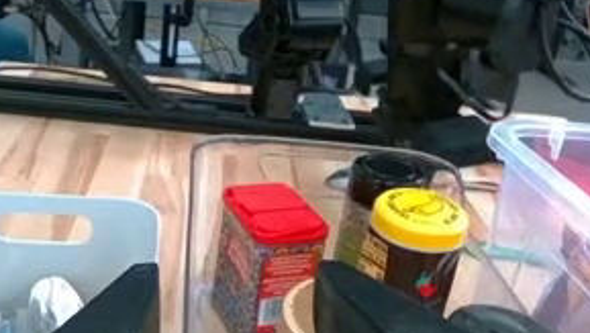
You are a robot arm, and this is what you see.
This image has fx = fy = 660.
Question: Figure out whether the spot at pixel [550, 9] or the spot at pixel [21, 78] is nearer the camera.
Answer: the spot at pixel [550, 9]

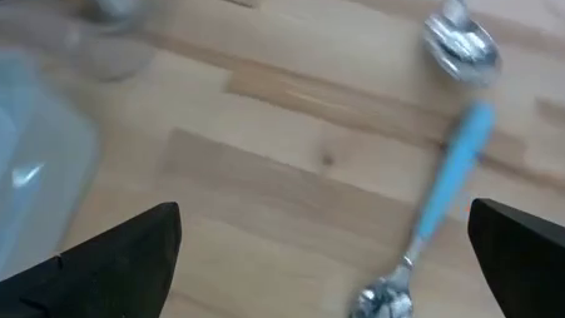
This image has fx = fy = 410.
Question: Figure out whether the spot at pixel [29, 155] or the spot at pixel [546, 309] is nearer the camera.
Answer: the spot at pixel [546, 309]

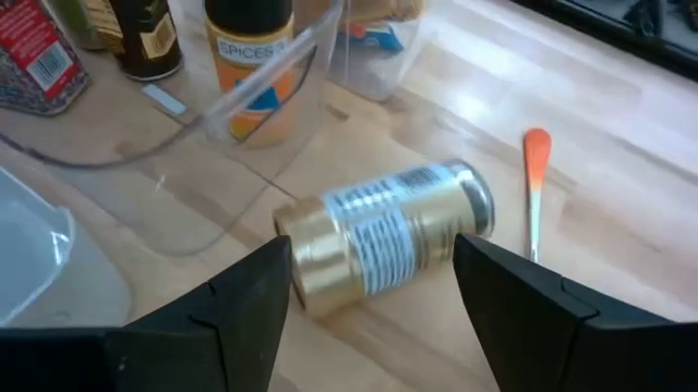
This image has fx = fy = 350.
Question: Figure out whether the spot at pixel [520, 59] or the spot at pixel [128, 80] is nearer the camera.
Answer: the spot at pixel [128, 80]

